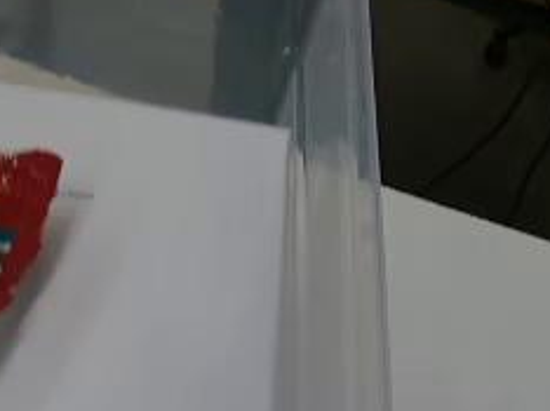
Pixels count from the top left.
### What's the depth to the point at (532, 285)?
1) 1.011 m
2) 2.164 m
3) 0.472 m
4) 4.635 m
3) 0.472 m

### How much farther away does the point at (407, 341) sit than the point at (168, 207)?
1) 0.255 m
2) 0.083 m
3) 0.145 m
3) 0.145 m

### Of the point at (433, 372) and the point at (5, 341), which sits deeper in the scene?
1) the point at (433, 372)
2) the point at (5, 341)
1) the point at (433, 372)

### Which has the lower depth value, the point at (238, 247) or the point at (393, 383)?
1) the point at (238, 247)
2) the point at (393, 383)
1) the point at (238, 247)

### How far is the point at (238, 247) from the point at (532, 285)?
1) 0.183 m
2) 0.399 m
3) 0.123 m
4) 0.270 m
4) 0.270 m

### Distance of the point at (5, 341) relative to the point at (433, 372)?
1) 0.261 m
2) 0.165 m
1) 0.261 m

